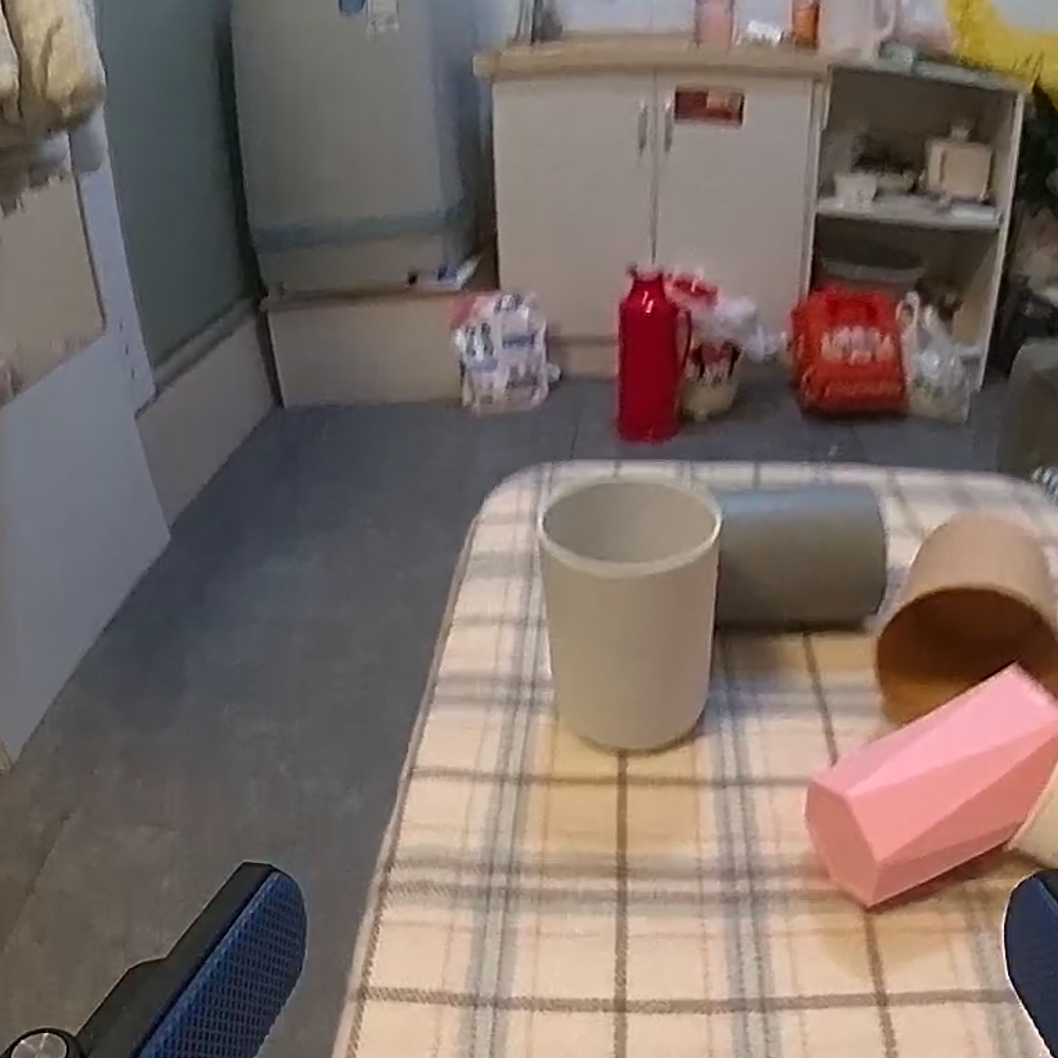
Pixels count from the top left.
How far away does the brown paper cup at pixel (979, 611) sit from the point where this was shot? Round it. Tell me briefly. Depth: 16in.
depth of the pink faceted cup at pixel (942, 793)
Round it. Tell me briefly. About 11in from the camera.
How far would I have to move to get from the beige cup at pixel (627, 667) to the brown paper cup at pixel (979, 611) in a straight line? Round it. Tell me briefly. Roughly 7in in a straight line.
